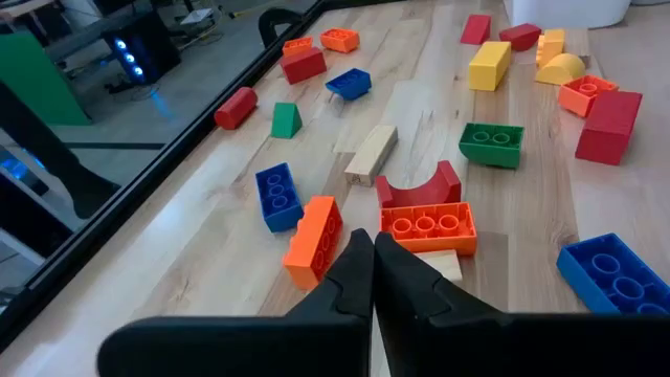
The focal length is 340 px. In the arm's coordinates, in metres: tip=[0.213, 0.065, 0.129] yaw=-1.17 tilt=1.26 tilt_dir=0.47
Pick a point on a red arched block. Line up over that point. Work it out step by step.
Red arched block: at (438, 192)
Spot straight below the gripper: below the image
Offset right in the image ≈ 0.048 m
Offset up in the image ≈ 0.131 m
Image right, in the arm's axes = (cos(yaw), sin(yaw)) = (cos(-1.17), sin(-1.17)) = (0.390, -0.921)
Image up, in the arm's axes = (-sin(yaw), cos(yaw)) = (0.921, 0.390)
Move = offset right × image right + offset up × image up = 0.048 × (0.390, -0.921) + 0.131 × (0.921, 0.390) = (0.139, 0.007) m
Goal = tip + move = (0.213, 0.065) + (0.139, 0.007) = (0.352, 0.072) m
Distance to move = √(0.139² + 0.007²) = 0.139 m
Lined up before the move (within 0.02 m)? 0.139 ≥ 0.02, so no
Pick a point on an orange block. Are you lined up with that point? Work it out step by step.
Orange block: at (308, 258)
Spot straight below the gripper: below the image
Offset right in the image ≈ -0.049 m
Offset up in the image ≈ 0.076 m
Image right, in the arm's axes = (cos(yaw), sin(yaw)) = (cos(-1.17), sin(-1.17)) = (0.390, -0.921)
Image up, in the arm's axes = (-sin(yaw), cos(yaw)) = (0.921, 0.390)
Move = offset right × image right + offset up × image up = -0.049 × (0.390, -0.921) + 0.076 × (0.921, 0.390) = (0.051, 0.075) m
Goal = tip + move = (0.213, 0.065) + (0.051, 0.075) = (0.264, 0.140) m
Distance to move = √(0.051² + 0.075²) = 0.091 m
Lined up (within 0.02 m)? 0.091 ≥ 0.02, so no
